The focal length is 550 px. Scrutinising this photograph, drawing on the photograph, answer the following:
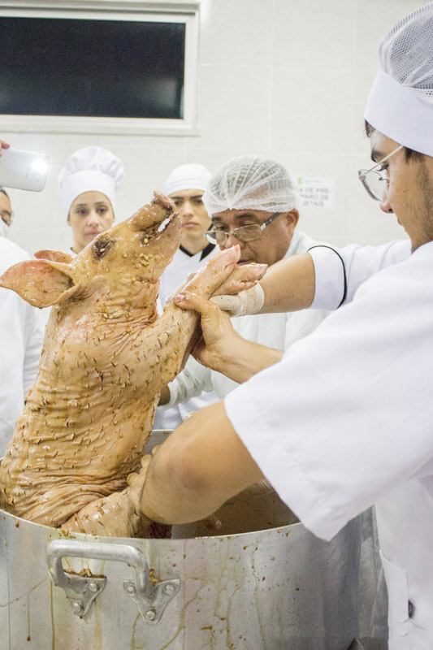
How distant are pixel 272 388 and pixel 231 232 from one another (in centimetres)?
126

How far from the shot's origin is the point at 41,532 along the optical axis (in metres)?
0.72

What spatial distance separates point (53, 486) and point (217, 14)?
9.86 feet

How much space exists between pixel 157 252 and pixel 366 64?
108 inches

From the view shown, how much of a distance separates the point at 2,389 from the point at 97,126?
2164mm

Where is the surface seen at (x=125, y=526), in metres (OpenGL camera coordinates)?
(-0.14, -0.31, -0.84)

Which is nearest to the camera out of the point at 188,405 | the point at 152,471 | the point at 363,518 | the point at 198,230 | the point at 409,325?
the point at 409,325

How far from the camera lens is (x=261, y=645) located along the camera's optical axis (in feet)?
2.39

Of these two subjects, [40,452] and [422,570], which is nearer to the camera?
[422,570]

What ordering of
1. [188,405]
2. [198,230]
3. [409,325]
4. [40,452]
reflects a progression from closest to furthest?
[409,325] → [40,452] → [188,405] → [198,230]

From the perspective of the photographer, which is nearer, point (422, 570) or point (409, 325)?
point (409, 325)

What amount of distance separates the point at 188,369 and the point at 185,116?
193cm

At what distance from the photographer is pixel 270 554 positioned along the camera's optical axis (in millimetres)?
717

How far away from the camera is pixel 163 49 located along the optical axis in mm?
3205

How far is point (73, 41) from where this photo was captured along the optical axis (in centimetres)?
321

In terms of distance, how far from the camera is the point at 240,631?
2.35 feet

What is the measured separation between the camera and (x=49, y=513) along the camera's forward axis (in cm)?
90

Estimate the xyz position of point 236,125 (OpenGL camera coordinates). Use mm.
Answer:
(118, 1155, -3209)

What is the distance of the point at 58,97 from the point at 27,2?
52cm

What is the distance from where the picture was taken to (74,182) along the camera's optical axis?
266cm

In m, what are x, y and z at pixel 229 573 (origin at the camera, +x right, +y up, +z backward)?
(0.02, -0.31, -0.70)

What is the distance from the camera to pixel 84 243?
8.49 feet

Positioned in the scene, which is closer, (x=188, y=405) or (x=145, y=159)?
(x=188, y=405)
